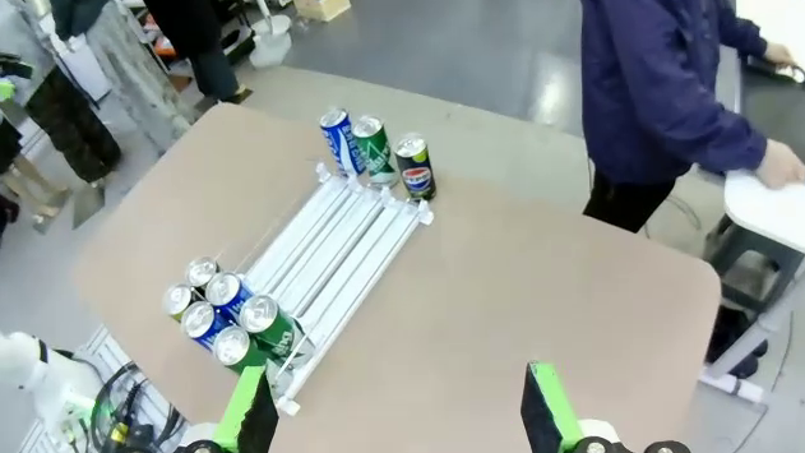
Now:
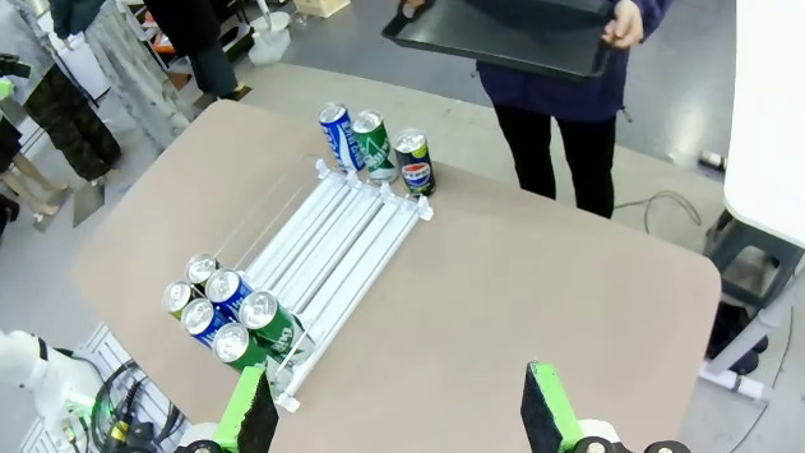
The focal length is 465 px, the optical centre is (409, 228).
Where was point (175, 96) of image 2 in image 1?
[176, 98]
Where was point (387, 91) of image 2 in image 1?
[387, 94]
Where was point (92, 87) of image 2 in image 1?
[93, 89]
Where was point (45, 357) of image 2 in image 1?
[45, 359]
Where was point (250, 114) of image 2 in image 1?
[250, 117]
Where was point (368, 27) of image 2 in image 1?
[368, 31]
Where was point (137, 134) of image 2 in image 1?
[137, 136]
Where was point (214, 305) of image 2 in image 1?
[215, 308]
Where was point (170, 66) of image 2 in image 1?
[171, 69]
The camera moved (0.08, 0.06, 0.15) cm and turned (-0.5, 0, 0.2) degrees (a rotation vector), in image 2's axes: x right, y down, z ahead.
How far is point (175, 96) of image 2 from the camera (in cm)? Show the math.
Same point in image 1: (176, 98)
Lens distortion: too large to triangulate
Depth by eye ≈ 221.3 cm
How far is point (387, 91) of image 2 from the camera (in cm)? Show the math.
Same point in image 1: (387, 94)
Lens distortion: small
With the camera's turn undone = (387, 94) rotated by (0.5, 0, -0.2) degrees = (386, 90)
Parallax in x = 386 - 387 = -1 px, too small to triangulate
Depth by eye ≈ 237.3 cm
